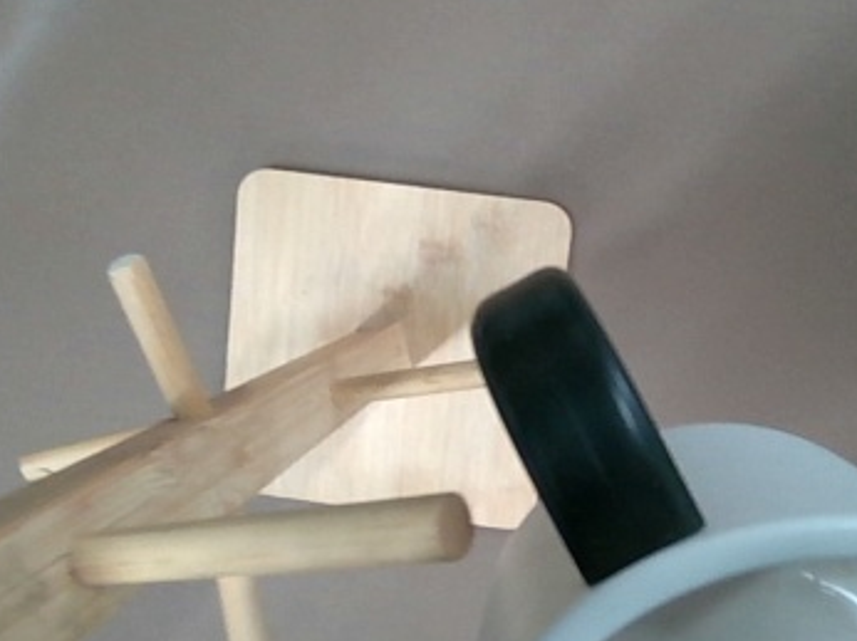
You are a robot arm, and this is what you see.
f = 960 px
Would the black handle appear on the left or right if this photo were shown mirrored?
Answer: Left.
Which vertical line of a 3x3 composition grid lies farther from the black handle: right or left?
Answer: Left.
